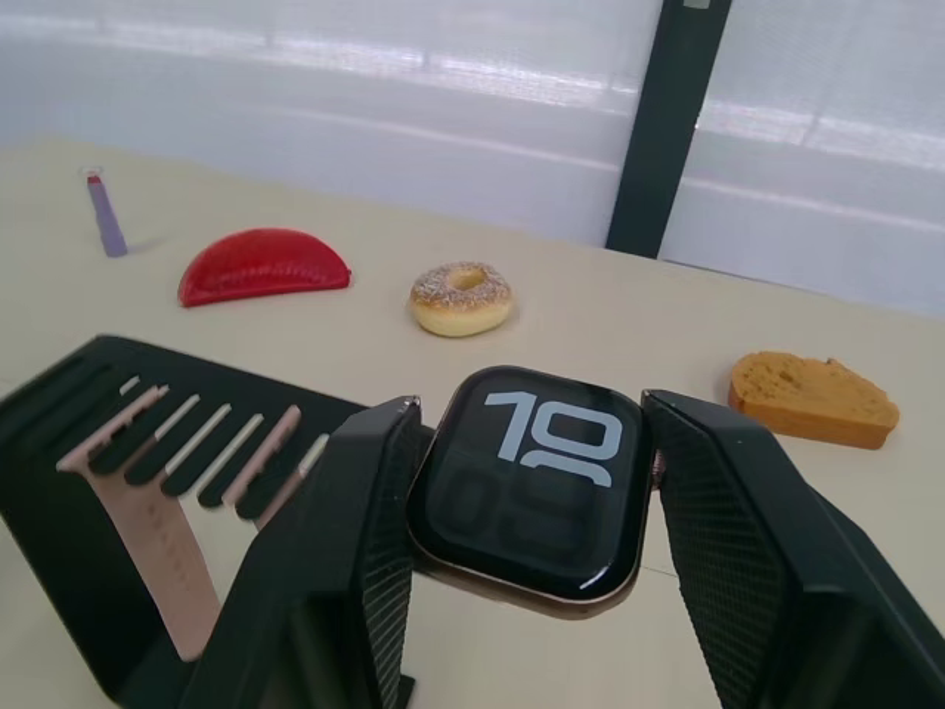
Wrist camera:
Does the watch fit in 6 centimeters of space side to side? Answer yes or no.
Yes.

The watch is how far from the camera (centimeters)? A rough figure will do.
9

